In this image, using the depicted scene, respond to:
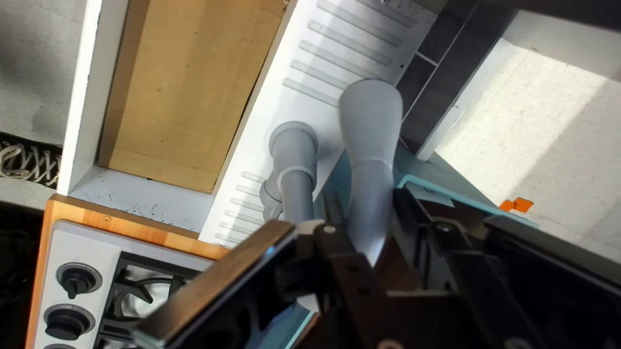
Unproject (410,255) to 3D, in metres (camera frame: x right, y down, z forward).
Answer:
(0.036, 0.029, 0.128)

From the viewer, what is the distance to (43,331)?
45.6cm

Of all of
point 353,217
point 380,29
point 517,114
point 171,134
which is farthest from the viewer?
point 517,114

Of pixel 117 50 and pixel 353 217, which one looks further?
pixel 117 50

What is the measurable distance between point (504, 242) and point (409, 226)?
0.102ft

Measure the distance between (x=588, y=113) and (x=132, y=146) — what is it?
1.123 meters

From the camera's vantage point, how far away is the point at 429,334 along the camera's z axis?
0.082 meters

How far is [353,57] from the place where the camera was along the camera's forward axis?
12.95 inches

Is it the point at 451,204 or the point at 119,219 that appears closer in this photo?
the point at 451,204

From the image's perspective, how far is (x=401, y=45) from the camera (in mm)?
326

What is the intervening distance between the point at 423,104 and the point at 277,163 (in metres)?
0.135

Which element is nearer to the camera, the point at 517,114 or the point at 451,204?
the point at 451,204

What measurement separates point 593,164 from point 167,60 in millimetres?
1198

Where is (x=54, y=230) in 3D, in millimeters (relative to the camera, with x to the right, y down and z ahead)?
(-278, 61, 387)

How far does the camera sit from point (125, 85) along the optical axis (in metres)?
0.409

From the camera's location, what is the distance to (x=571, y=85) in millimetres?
925

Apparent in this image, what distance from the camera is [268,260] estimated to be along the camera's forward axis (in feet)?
0.350

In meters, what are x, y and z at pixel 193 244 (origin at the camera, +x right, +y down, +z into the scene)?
(-0.139, 0.084, 0.426)

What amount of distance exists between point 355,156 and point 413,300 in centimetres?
8.2

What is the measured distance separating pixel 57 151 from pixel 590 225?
151.8 cm

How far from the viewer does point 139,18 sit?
1.233ft

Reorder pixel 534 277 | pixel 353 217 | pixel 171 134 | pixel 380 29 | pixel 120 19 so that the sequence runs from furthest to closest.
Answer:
pixel 171 134
pixel 120 19
pixel 380 29
pixel 353 217
pixel 534 277

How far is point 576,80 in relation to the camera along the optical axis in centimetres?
92.1
